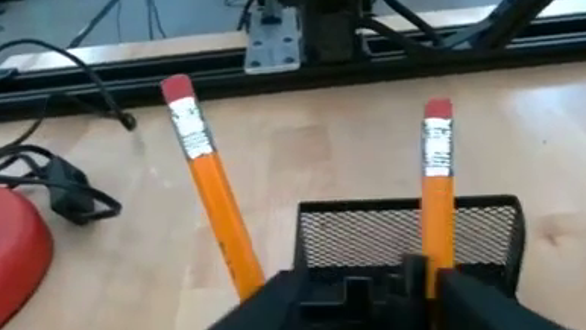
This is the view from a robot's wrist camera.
* **lateral gap from the fingertips to the orange pencil at x=437, y=248:** right 1.7 centimetres
* **approach-axis distance from fingertips to the orange pencil at x=437, y=248:** 0.5 centimetres
